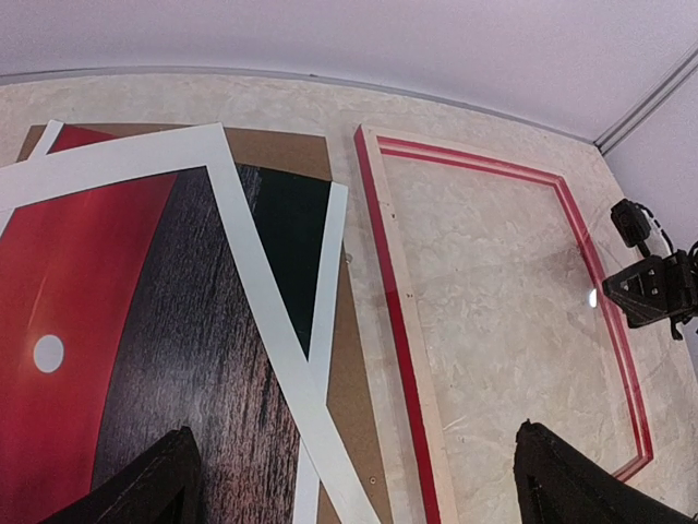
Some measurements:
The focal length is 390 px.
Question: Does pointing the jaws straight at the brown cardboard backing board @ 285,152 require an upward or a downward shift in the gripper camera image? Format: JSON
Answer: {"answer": "up"}

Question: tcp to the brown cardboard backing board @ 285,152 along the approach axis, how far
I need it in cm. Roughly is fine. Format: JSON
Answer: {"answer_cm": 30}

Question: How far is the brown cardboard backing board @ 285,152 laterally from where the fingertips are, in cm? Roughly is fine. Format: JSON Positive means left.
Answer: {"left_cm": 6}

